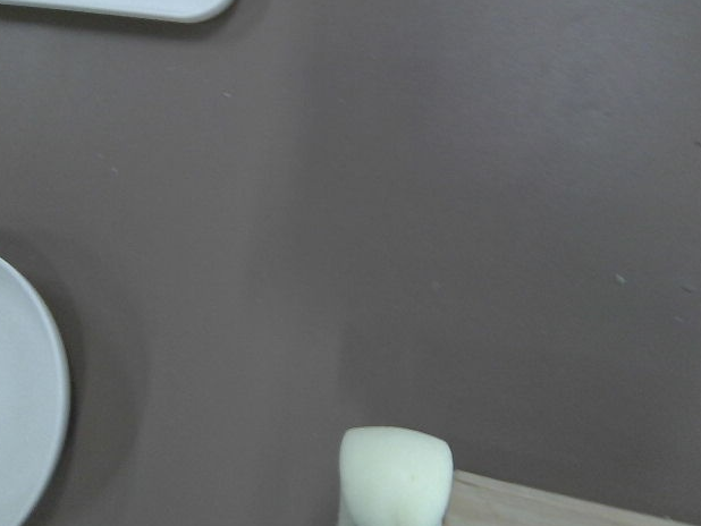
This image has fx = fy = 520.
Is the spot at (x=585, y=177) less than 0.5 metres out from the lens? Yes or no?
yes
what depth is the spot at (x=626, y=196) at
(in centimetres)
28.0
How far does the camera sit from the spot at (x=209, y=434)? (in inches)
12.1
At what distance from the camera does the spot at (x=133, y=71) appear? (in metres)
0.348
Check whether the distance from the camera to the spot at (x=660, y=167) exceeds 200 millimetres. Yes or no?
yes
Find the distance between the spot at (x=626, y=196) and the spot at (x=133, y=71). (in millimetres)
314
